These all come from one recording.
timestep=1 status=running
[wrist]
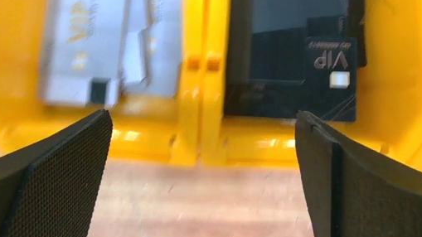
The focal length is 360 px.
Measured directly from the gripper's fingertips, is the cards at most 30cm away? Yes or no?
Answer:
yes
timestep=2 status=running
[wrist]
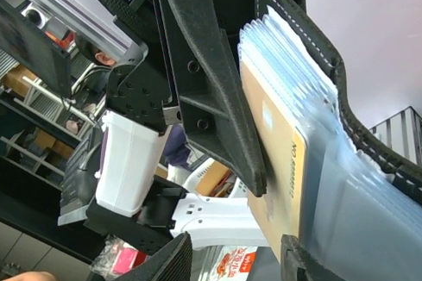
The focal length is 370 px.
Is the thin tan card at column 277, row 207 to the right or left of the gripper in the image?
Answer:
right
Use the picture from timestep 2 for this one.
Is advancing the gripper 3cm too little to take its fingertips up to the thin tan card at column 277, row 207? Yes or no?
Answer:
no
